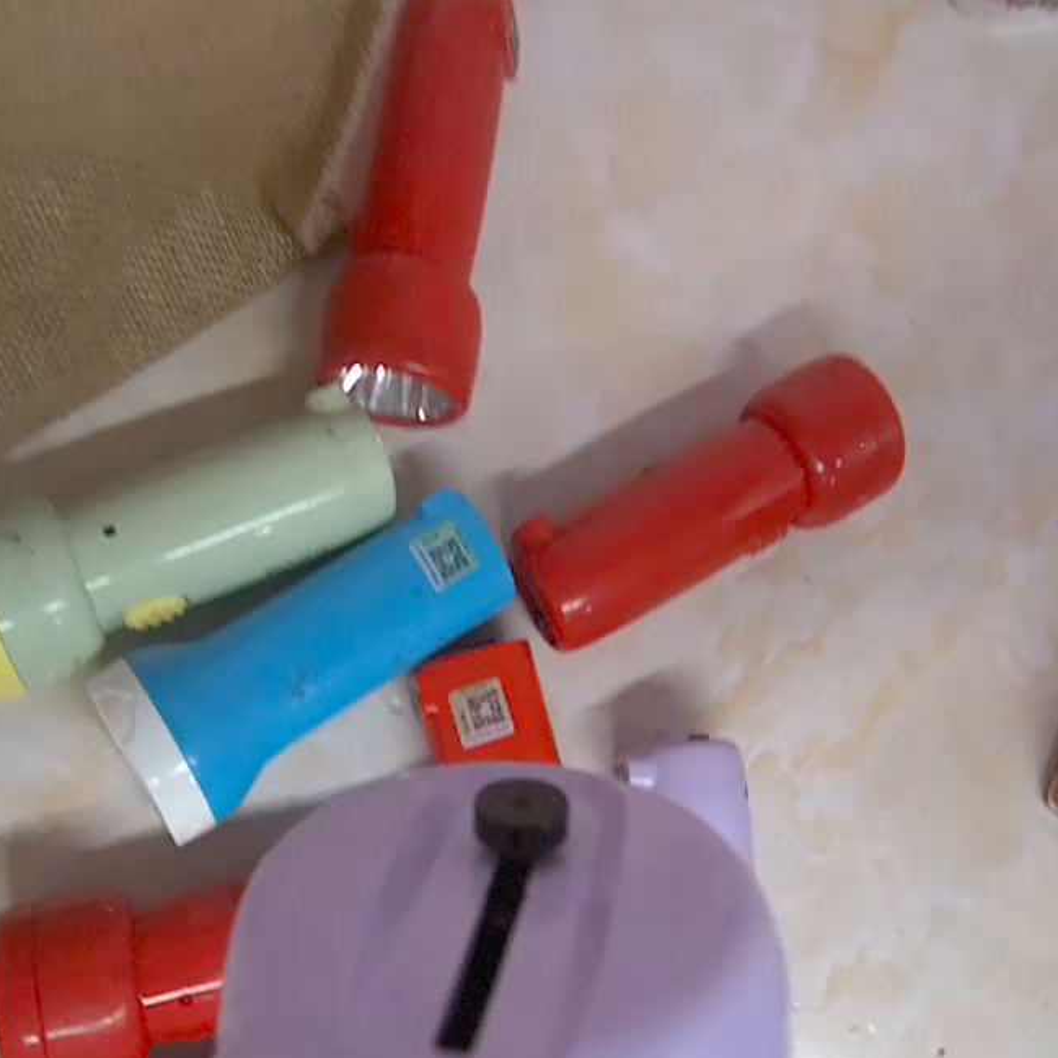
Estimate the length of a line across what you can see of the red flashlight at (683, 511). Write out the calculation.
Real size ≈ 12.5 cm
Edge pixels: (521, 593), (894, 406)
Size in the image = √((894 − 521)² + (593 − 406)²) = 417 px
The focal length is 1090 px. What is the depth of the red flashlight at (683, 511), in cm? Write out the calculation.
Distance from the camera = focal length × real size ÷ size in the image = 1090 × 12.5 ÷ 417 = 32.7 cm
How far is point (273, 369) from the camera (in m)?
0.329
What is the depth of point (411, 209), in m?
0.308
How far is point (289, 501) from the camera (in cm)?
29.4
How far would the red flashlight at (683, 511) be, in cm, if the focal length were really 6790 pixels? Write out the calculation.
Distance from the camera = focal length × real size ÷ size in the image = 6790 × 12.5 ÷ 417 = 203.5 cm
